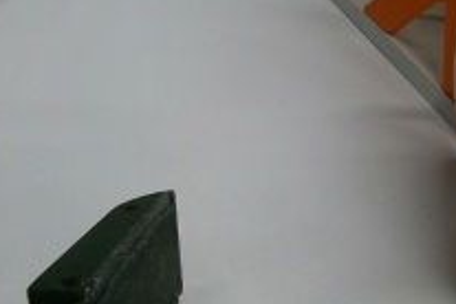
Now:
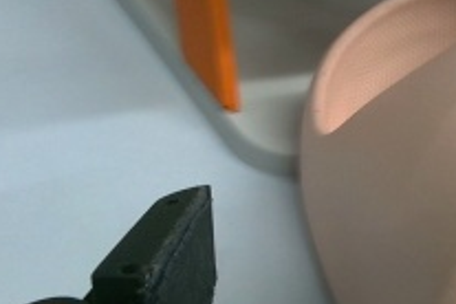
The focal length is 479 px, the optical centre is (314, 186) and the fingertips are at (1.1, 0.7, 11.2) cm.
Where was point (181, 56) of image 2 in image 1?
[441, 91]
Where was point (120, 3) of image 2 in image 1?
[383, 53]
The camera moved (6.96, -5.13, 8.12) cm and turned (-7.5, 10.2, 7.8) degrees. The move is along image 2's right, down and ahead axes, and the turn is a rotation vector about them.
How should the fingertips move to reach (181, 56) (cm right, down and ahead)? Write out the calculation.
In image 1: (441, 91)
Lens distortion: small
Corrected for the turn = (441, 91) rotated by (7.5, -10.2, -7.8) degrees = (338, 17)
Parallax in x = 338 - 181 = 157 px
Pixels from centre = 338 - 314 = 24 px
Depth = (focal length × move right - pixels from centre × move ahead) / parallax = (479 × 6.96 - 24 × 8.12) / 157 = (3333.84 - 194.88) / 157 = 3138.96 / 157 = 20.0 cm
Right of the camera = (x - centre x) × depth / focal length = (181 - 314) × 20.0 / 479 = -5.6 cm
Down from the camera = (y - centre y) × depth / focal length = (56 - 186) × 20.0 / 479 = -5.4 cm
Offset = (right, down, depth) - fingertips = (-5.6, -5.4, 20.0) - (1.1, 0.7, 11.2) = (-6.7, -6.1, 8.8) cm
Is that point where the fingertips would close? no
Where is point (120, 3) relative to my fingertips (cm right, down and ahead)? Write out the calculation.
In image 1: (383, 53)
Lens distortion: small
Corrected for the turn = (383, 53) rotated by (7.5, -10.2, -7.8) degrees = (275, -19)
Parallax in x = 275 - 120 = 155 px
Pixels from centre = 275 - 314 = -39 px
Depth = (focal length × move right - pixels from centre × move ahead) / parallax = (479 × 6.96 - (-39) × 8.12) / 155 = (3333.84 - (-316.68)) / 155 = 3650.52 / 155 = 23.6 cm
Right of the camera = (x - centre x) × depth / focal length = (120 - 314) × 23.6 / 479 = -9.6 cm
Down from the camera = (y - centre y) × depth / focal length = (3 - 186) × 23.6 / 479 = -9.0 cm
Offset = (right, down, depth) - fingertips = (-9.6, -9.0, 23.6) - (1.1, 0.7, 11.2) = (-10.7, -9.7, 12.4) cm
Is that point where the fingertips would close? no
